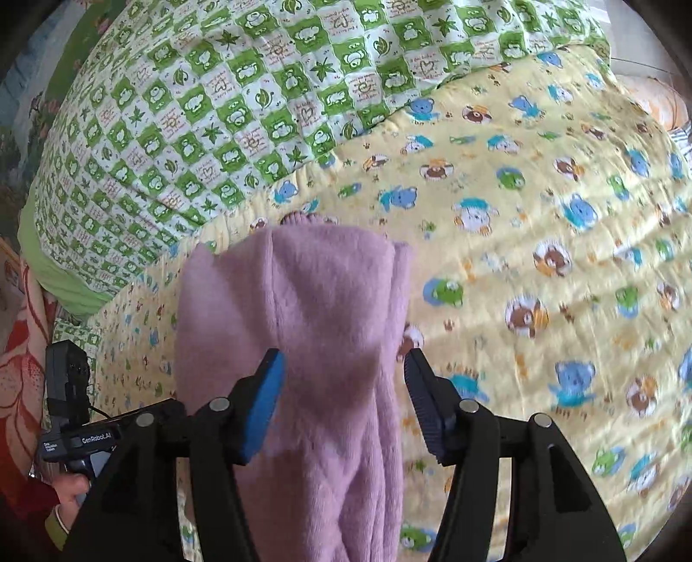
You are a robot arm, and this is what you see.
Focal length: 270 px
What's the camera's distance to pixel <295, 160>?
(a) 1206mm
(b) 333mm
(c) 634mm
Answer: b
Is pixel <530, 133> less than 80mm from the camera?
(a) Yes
(b) No
Answer: b
Pixel <528, 292> closer than 300mm to the lens?
(a) No
(b) Yes
Answer: b
If I'm looking through this camera, how far away is pixel <364, 446>?
(a) 69mm
(b) 138mm
(c) 279mm
Answer: b
pixel <503, 301> or pixel <364, 117> nearer to camera
(a) pixel <503, 301>
(b) pixel <364, 117>
Answer: a
Tell me the distance from the camera to pixel <556, 210>.
(a) 404mm
(b) 159mm
(c) 254mm
(d) 100mm
Answer: b
How far is pixel <364, 117> from pixel <530, 133>?
(a) 197mm
(b) 383mm
(c) 1444mm
(d) 744mm
Answer: a
